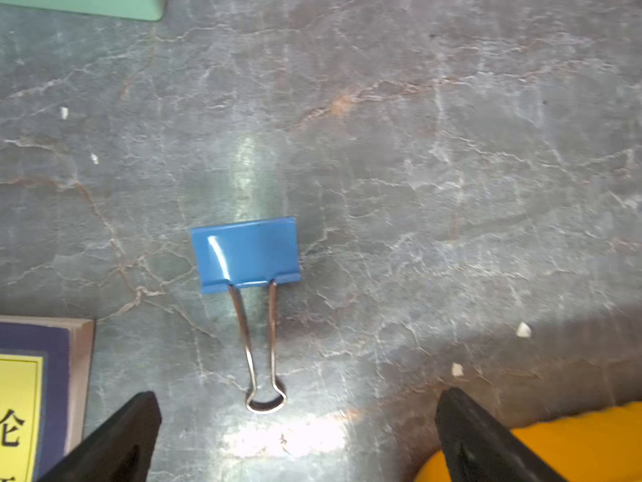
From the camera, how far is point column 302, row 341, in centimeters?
about 16.5 centimeters

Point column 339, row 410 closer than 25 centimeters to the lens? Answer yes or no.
yes

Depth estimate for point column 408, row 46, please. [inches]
about 7.5 inches

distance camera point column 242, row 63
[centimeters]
about 16.9 centimeters

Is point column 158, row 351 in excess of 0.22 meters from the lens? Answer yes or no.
no

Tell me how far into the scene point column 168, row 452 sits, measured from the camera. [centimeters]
about 14.9 centimeters

